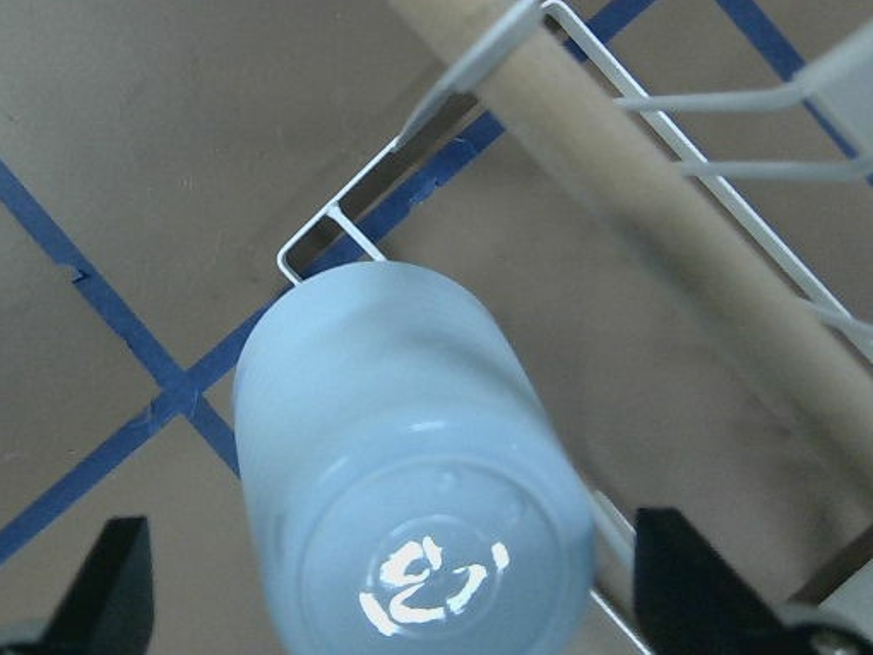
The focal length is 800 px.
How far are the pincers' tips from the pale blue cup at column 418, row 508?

The distance separating the pale blue cup at column 418, row 508 from the fingertips is 35 mm.

